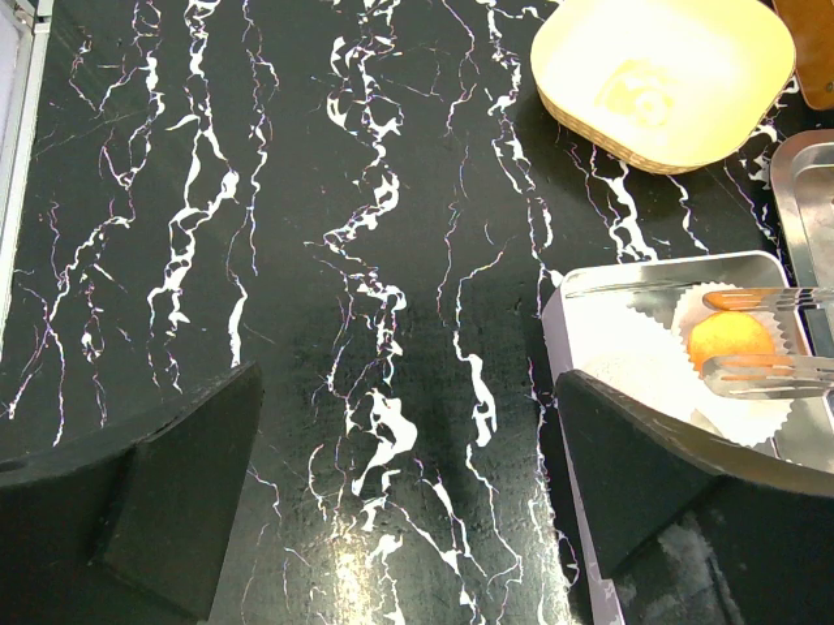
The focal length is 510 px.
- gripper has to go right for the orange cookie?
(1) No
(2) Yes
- 2
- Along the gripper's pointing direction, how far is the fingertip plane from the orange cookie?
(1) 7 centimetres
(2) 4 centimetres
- 1
